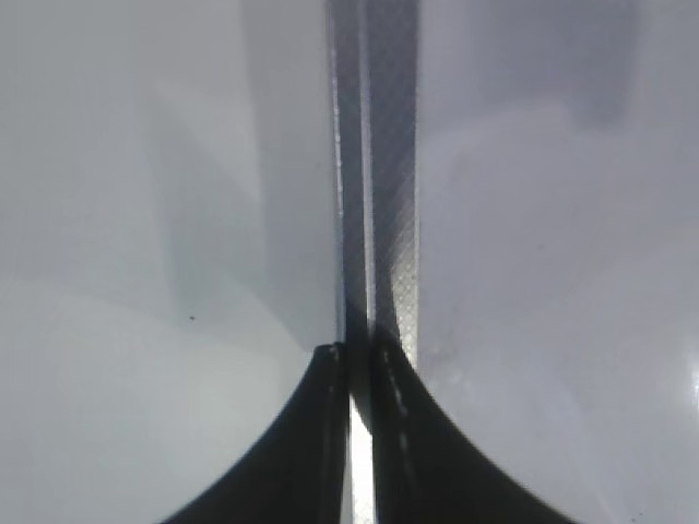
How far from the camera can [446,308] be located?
136 mm

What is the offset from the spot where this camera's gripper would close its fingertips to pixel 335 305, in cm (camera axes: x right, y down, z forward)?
(-0.6, -2.0, 1.3)

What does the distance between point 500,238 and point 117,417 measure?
107 mm

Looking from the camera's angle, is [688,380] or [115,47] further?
[688,380]

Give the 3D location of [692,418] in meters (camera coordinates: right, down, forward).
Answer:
(0.097, 0.049, 0.153)

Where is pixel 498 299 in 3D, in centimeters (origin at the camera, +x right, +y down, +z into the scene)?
(3.8, 1.4, 13.7)

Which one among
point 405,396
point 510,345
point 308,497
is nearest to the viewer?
point 308,497

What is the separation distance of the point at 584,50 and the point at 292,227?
0.249 ft

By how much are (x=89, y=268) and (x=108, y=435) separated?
0.046 meters

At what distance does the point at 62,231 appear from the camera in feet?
0.404

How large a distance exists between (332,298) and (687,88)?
95 mm

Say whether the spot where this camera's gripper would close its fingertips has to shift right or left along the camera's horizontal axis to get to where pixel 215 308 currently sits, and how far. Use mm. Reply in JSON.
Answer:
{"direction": "left", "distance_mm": 35}

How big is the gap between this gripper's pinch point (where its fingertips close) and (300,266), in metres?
0.034

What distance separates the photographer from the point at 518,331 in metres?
0.140

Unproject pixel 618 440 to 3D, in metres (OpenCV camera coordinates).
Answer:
(0.076, 0.056, 0.154)

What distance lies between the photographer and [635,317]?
0.141 metres

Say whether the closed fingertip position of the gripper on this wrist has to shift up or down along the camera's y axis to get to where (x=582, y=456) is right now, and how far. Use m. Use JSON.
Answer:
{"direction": "down", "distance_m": 0.025}

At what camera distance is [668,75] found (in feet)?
0.398

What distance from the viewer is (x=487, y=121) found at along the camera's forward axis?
0.398 feet

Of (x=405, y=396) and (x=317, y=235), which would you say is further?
(x=317, y=235)

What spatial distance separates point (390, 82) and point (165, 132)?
0.050m

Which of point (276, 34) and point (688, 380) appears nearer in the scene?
point (276, 34)

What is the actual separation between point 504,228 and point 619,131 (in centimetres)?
3.4

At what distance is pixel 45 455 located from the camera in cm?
14.2

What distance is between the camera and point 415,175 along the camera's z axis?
0.124 meters

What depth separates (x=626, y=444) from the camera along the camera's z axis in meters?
0.155

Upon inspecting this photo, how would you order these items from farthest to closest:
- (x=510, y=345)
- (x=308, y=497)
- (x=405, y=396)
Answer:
(x=510, y=345)
(x=405, y=396)
(x=308, y=497)
